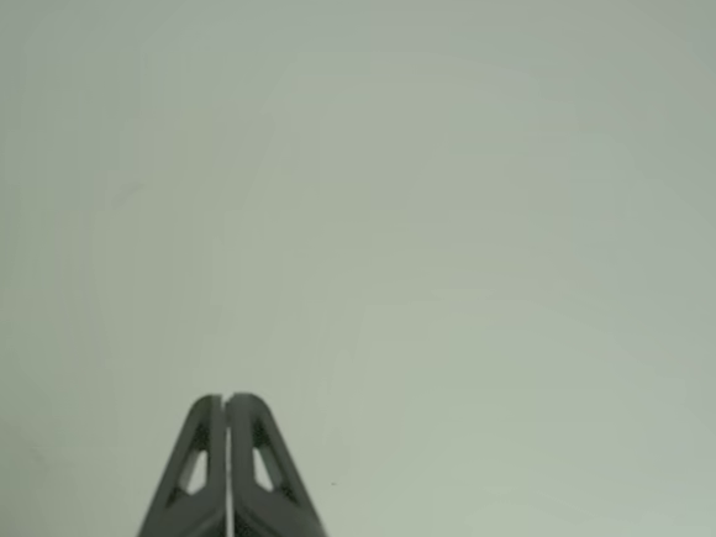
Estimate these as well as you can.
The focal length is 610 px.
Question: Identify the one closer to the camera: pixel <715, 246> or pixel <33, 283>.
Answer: pixel <33, 283>

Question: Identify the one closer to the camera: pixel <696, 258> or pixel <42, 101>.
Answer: pixel <42, 101>

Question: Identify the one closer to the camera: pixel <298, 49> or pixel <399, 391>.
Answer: pixel <298, 49>

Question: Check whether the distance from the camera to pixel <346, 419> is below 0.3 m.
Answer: nope

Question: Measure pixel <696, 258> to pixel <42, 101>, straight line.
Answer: 0.694 m

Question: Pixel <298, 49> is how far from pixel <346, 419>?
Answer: 0.427 m

